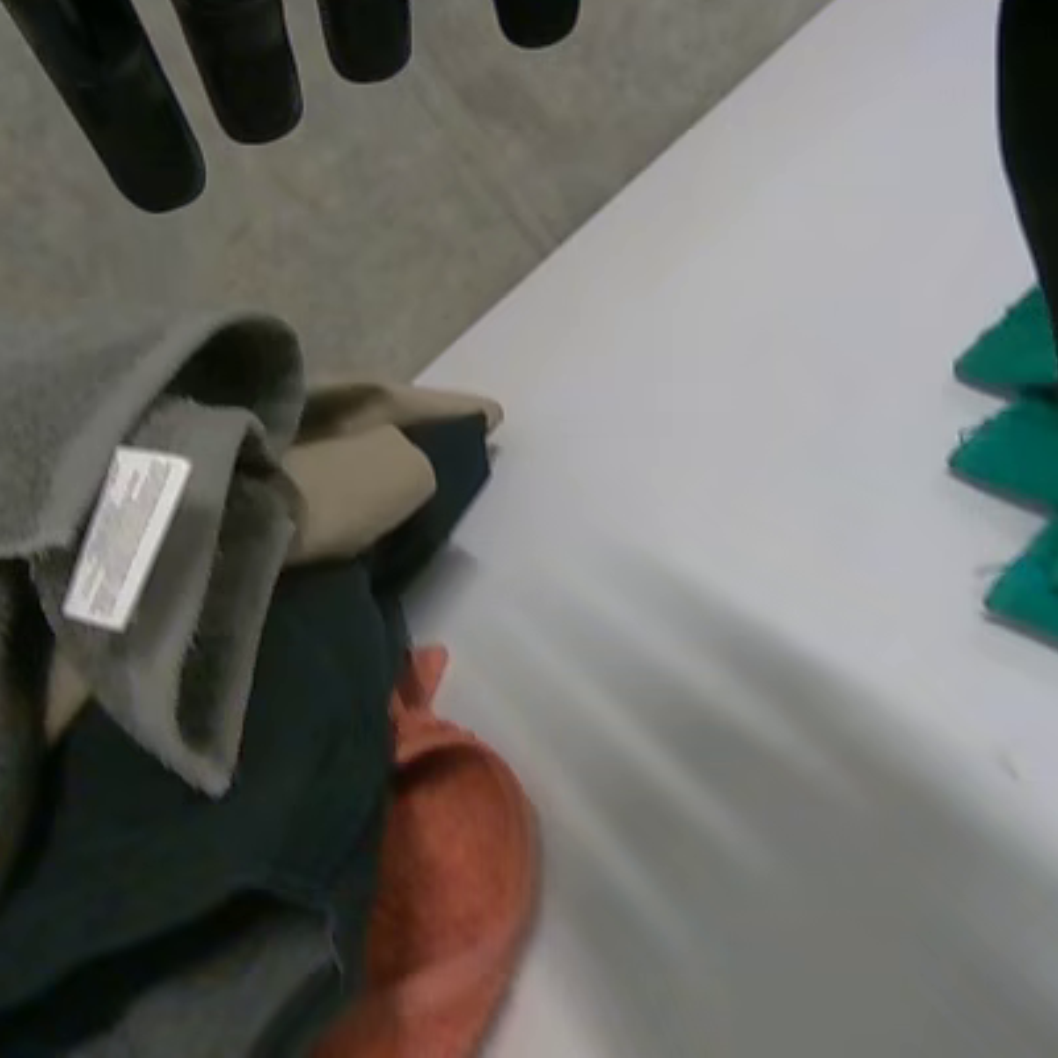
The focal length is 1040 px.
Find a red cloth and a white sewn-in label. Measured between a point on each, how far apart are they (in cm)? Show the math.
Red cloth: at (460, 858), depth ≈ 27.9 cm
White sewn-in label: at (149, 478), depth ≈ 26.6 cm
Gap across the image ≈ 13.0 cm
Depth gap = 27.9 − 26.6 = 1.3 cm
Distance = √(gap across the image² + depth gap²) = √(13.0² + 1.3²) = 13.1 cm
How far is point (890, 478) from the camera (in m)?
0.312
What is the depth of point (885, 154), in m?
0.488
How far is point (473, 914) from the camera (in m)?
0.264
